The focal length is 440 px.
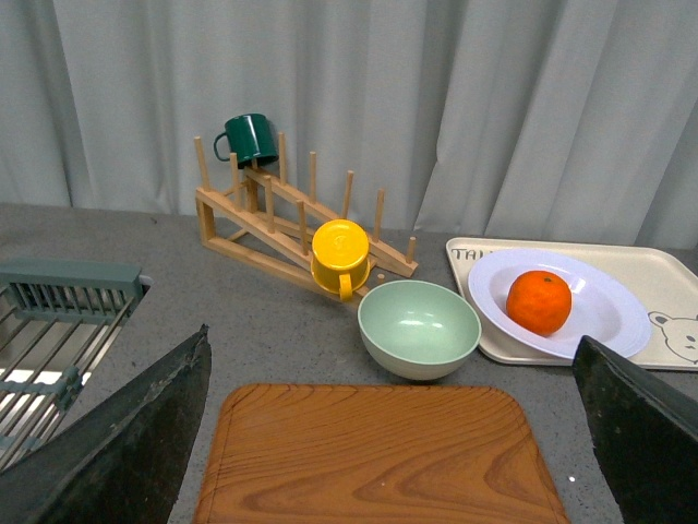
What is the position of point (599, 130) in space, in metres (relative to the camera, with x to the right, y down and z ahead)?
(0.388, -0.213, 0.667)

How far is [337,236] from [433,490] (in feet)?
0.93

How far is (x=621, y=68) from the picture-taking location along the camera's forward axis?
61.8 cm

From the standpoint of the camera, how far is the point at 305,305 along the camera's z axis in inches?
23.00

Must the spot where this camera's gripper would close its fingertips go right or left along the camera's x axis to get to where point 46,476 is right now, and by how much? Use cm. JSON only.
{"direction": "left", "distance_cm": 5.2}

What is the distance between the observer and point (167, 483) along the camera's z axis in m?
0.08

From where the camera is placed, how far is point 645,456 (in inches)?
3.04

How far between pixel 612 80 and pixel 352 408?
1.947ft

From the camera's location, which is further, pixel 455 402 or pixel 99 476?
pixel 455 402

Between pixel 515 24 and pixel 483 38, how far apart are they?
0.167 ft

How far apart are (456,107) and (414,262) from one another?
236mm

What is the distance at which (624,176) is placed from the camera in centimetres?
69.8

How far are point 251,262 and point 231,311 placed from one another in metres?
0.11

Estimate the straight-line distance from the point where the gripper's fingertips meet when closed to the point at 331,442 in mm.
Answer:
331

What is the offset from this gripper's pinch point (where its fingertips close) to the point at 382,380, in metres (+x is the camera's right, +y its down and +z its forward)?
(0.027, 0.104, 0.377)

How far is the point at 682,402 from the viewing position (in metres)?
0.07

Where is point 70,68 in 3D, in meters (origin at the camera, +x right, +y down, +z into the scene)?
(-0.402, -0.290, 0.624)

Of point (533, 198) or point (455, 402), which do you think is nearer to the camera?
point (455, 402)

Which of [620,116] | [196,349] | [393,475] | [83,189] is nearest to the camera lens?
[196,349]

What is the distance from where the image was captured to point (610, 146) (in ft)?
2.23

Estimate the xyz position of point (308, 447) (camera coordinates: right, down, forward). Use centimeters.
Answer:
(-3.7, 16.2, 39.4)

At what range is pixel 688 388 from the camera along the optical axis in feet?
1.64

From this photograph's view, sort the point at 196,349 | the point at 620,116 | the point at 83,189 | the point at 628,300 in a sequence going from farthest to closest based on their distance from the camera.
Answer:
the point at 83,189
the point at 620,116
the point at 628,300
the point at 196,349

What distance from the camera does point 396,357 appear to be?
434 mm

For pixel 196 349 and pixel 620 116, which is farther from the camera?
pixel 620 116

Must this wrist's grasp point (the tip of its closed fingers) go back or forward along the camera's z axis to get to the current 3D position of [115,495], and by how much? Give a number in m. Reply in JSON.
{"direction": "back", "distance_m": 0.036}

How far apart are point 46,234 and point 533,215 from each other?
2.641 feet
